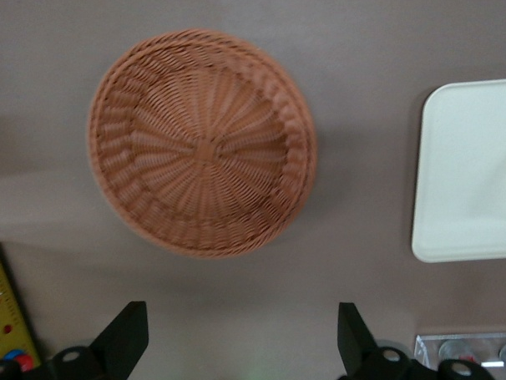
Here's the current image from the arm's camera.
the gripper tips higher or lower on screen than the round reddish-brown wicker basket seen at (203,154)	lower
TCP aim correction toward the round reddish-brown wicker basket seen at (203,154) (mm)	79 left, 70 up
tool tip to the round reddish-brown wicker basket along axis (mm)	308
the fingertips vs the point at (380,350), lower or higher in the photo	higher
